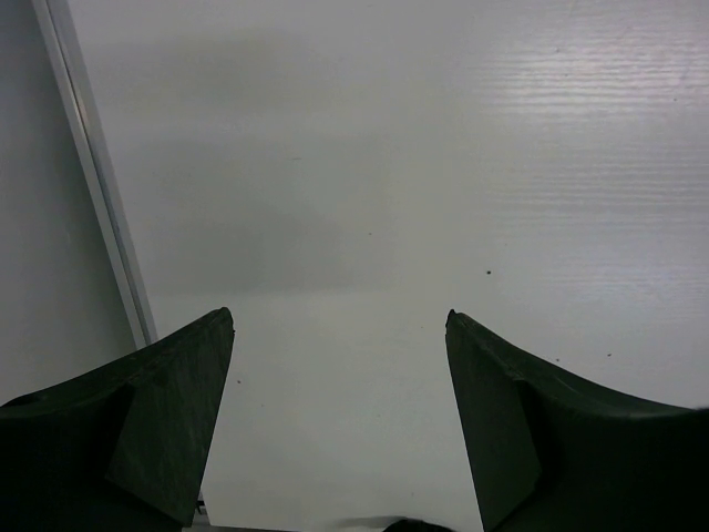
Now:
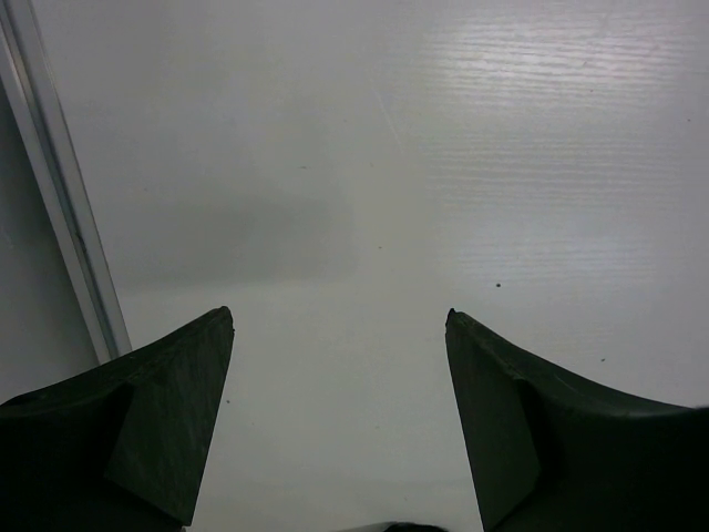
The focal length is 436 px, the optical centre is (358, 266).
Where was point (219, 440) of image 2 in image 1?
[239, 428]
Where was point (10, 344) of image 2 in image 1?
[71, 336]
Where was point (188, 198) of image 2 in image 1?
[204, 211]
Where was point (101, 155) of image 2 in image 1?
[136, 178]
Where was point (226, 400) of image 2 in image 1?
[243, 390]
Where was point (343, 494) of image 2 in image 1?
[353, 487]
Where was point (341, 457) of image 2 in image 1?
[348, 449]
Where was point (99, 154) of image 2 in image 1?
[134, 177]
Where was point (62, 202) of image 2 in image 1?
[109, 217]
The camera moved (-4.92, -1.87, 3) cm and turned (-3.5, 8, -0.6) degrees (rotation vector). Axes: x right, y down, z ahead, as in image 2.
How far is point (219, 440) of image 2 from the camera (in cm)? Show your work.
Same point in image 1: (239, 428)
Lens distortion: small
With the camera's turn undone = (239, 428) rotated by (3.5, -8, 0.6) degrees = (172, 404)
Parallax in x = 172 - 219 = -47 px
Pixels from centre = 172 - 358 = -186 px
Depth = (focal length * move right - pixels from centre * move ahead) / parallax = (436 * (-4.92) - (-186) * 3) / (-47) = (-2145.12 - (-558)) / (-47) = -1587.12 / (-47) = 33.8 cm
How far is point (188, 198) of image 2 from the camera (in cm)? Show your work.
Same point in image 1: (204, 211)
Lens distortion: small
With the camera's turn undone = (204, 211) rotated by (3.5, -8, 0.6) degrees = (130, 177)
Parallax in x = 130 - 188 = -58 px
Pixels from centre = 130 - 358 = -228 px
Depth = (focal length * move right - pixels from centre * move ahead) / parallax = (436 * (-4.92) - (-228) * 3) / (-58) = (-2145.12 - (-684)) / (-58) = -1461.12 / (-58) = 25.2 cm
